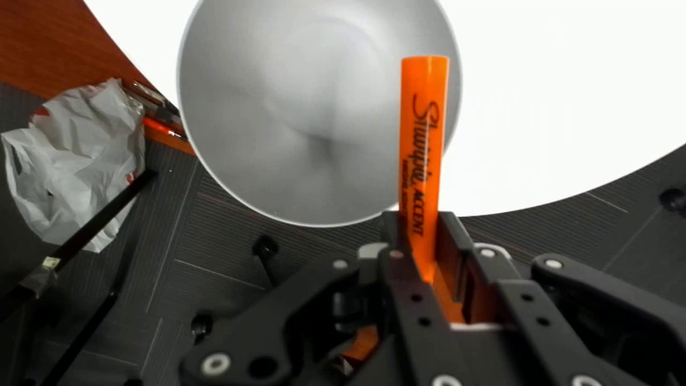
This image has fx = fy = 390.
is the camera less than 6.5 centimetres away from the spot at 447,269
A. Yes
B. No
B.
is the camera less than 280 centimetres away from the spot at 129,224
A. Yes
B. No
A.
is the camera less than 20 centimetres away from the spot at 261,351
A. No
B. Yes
B.
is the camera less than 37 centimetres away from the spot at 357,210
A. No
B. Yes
B.
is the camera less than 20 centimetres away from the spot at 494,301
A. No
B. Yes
B.
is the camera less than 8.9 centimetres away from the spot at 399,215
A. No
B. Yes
A.
